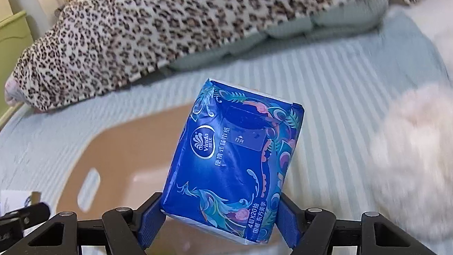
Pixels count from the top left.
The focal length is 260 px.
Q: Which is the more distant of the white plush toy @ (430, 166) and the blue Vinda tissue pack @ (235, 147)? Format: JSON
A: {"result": "white plush toy"}
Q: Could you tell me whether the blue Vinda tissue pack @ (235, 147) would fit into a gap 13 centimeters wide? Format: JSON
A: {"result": true}
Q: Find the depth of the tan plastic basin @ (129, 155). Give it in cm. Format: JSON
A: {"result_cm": 45}
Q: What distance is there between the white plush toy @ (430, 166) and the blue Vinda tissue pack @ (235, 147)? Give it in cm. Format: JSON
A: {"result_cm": 22}
